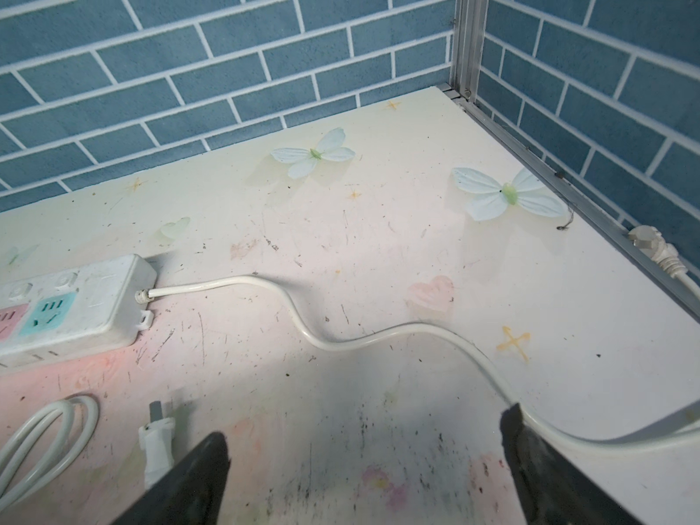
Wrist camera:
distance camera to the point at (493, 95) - 0.456 m
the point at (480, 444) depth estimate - 0.170 m
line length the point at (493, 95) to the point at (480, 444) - 0.470 m
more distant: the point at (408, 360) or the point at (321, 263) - the point at (321, 263)
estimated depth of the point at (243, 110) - 0.457 m
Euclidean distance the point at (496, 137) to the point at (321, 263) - 0.270 m
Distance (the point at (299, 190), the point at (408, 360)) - 0.234 m
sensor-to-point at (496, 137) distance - 0.367 m
